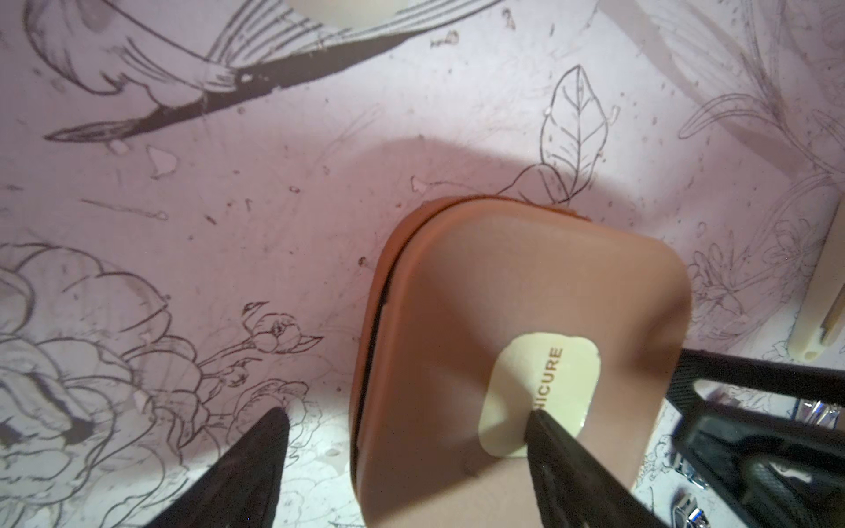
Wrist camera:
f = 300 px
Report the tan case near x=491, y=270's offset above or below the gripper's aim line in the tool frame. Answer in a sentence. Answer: In the gripper's frame, the vertical correction needed to align with the tan case near x=491, y=270 is 0.050 meters up.
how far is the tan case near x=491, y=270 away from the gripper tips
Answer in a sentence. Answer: Distance from the claw tips to the tan case near x=491, y=270 is estimated at 0.055 meters.
